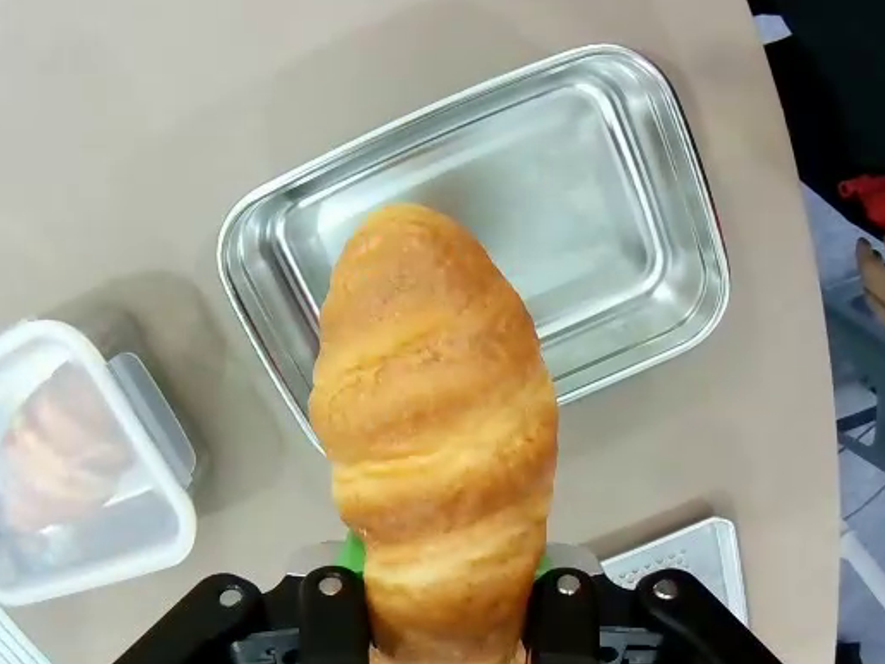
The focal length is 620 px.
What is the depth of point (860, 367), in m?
0.993
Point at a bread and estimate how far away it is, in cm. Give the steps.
Position in the image: (433, 411)
Endpoints: (330, 460), (555, 460)
Apparent span = 555 - 330 = 225 px
Actual span ≈ 4.0 cm
Distance from the camera = focal length · actual span / apparent span = 620 · 4.0 / 225 = 11.0 cm
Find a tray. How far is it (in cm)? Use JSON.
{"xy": [564, 162], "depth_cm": 26.7}
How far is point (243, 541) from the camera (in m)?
0.337
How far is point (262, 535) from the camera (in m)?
0.336
